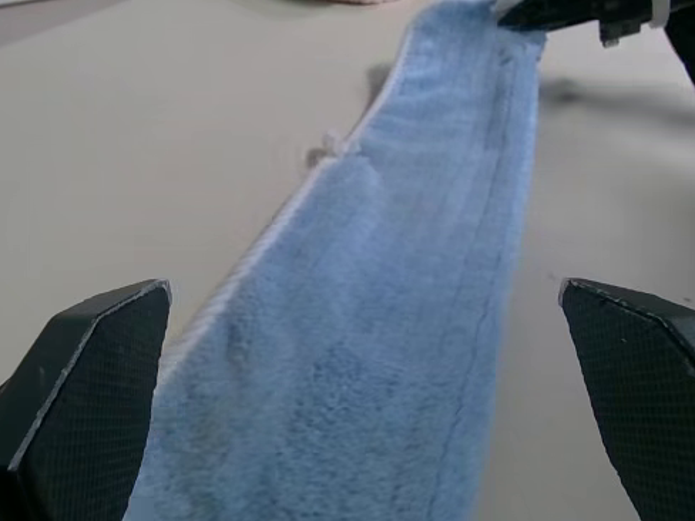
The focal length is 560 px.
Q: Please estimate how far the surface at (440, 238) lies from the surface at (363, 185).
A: 2.1 inches.
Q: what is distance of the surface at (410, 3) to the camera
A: 26.5 inches.
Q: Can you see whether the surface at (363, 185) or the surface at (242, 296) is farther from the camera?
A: The surface at (363, 185).
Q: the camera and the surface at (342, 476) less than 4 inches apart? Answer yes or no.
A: No.
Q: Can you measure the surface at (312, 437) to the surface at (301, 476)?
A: 0.5 inches.
